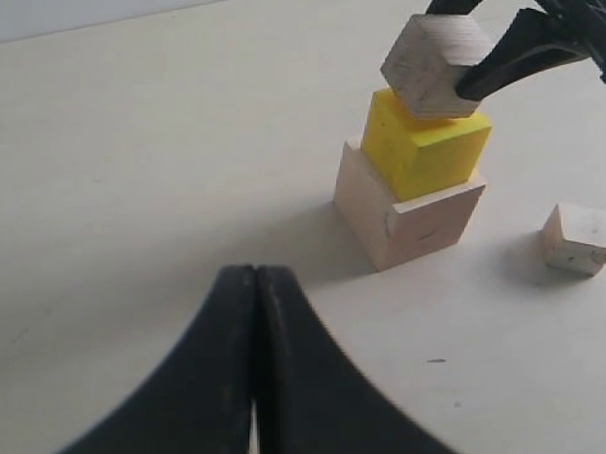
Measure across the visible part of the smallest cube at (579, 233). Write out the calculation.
Actual span ≈ 5.1 cm
Opposite edges: (572, 270), (585, 208)
Apparent span = √((585 − 572)² + (270 − 208)²) = 63 px
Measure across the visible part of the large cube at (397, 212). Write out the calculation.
Actual span ≈ 10.7 cm
Opposite edges: (335, 195), (463, 231)
Apparent span = √((463 − 335)² + (231 − 195)²) = 133 px
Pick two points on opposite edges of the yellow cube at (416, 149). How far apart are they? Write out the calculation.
Actual span ≈ 8.1 cm
Opposite edges: (364, 136), (474, 165)
Apparent span = √((474 − 364)² + (165 − 136)²) = 114 px
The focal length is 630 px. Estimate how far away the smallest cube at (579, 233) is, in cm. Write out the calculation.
Depth = focal length × actual span / apparent span = 630 × 5.1 / 63 = 51.0 cm
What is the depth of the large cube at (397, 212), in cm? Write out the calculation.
Depth = focal length × actual span / apparent span = 630 × 10.7 / 133 = 50.7 cm
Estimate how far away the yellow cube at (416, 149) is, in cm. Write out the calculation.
Depth = focal length × actual span / apparent span = 630 × 8.1 / 114 = 44.8 cm
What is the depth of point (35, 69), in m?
0.663
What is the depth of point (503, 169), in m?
0.591
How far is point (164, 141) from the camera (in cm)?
59.9
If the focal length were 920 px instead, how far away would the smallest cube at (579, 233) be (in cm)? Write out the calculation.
Depth = focal length × actual span / apparent span = 920 × 5.1 / 63 = 74.5 cm
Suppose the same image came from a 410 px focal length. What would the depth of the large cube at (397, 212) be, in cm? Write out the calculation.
Depth = focal length × actual span / apparent span = 410 × 10.7 / 133 = 33.0 cm
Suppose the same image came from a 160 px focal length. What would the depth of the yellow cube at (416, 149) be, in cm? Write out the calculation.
Depth = focal length × actual span / apparent span = 160 × 8.1 / 114 = 11.4 cm
